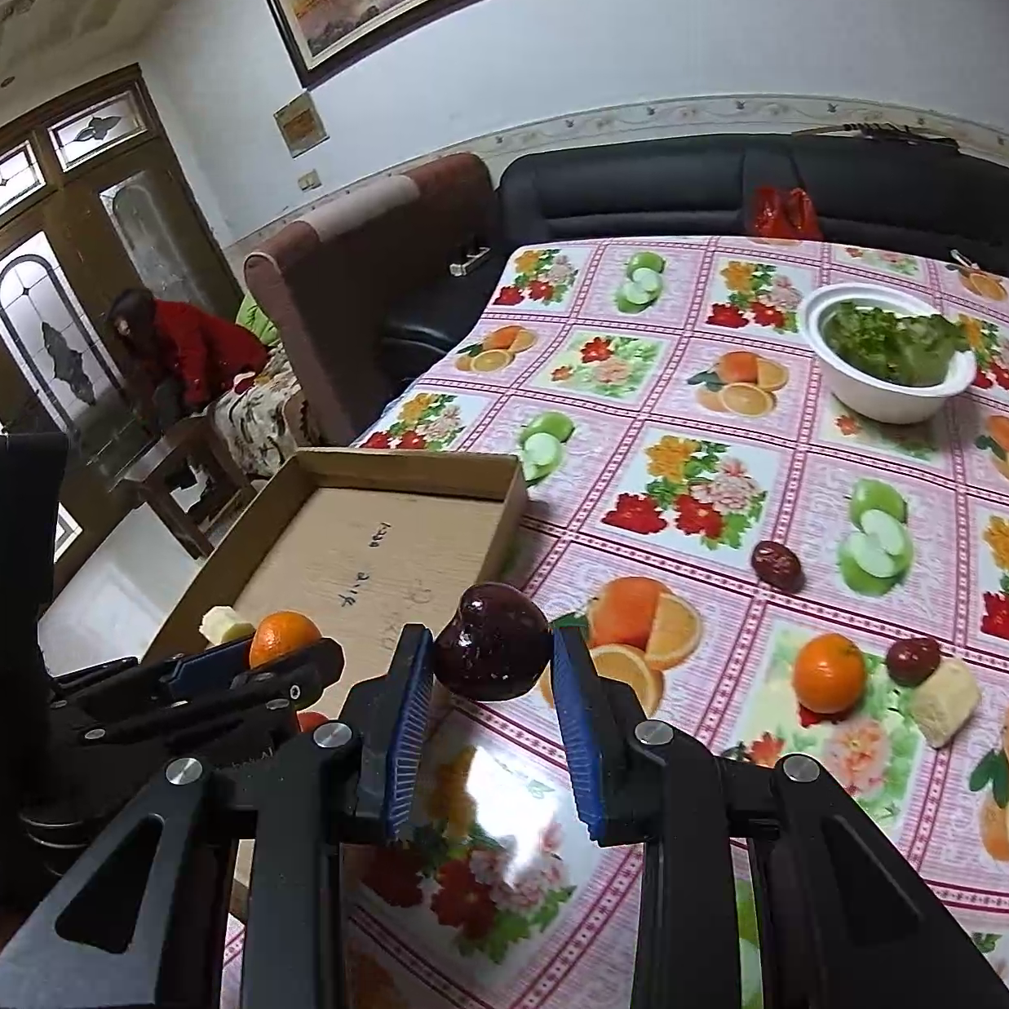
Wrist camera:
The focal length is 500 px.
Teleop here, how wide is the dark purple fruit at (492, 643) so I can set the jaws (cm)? 2.7 centimeters
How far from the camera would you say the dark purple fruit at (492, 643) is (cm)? 12.2 centimeters
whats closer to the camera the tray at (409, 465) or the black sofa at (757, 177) the tray
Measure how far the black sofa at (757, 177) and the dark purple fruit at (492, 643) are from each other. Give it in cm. 145.5 centimeters
